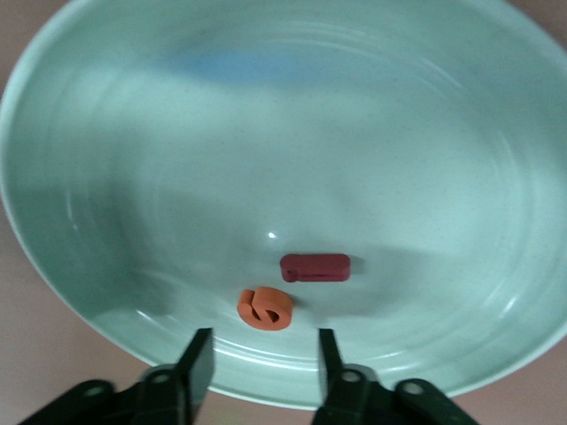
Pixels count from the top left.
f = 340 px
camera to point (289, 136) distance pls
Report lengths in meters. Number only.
0.105
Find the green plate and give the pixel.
(106, 177)
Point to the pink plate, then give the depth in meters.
No pink plate in this image.
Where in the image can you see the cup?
Not in the image.
